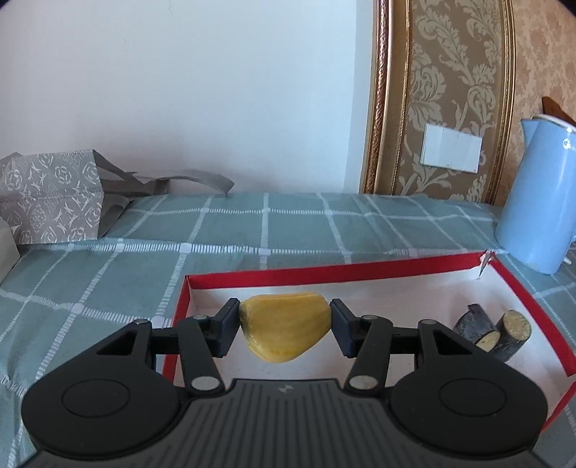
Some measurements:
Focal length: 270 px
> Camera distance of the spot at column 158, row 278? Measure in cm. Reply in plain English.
The depth of the spot at column 158, row 278 is 24.7 cm.
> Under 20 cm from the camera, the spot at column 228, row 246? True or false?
false
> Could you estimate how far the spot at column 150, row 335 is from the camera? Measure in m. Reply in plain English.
From the lens, the spot at column 150, row 335 is about 0.082 m away.
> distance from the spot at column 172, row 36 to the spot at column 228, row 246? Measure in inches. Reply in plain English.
Between the spot at column 172, row 36 and the spot at column 228, row 246, the distance is 19.3 in.
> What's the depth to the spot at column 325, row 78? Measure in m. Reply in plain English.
The spot at column 325, row 78 is at a depth of 0.495 m.
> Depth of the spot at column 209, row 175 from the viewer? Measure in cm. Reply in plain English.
From the viewpoint of this photo, the spot at column 209, row 175 is 40.0 cm away.
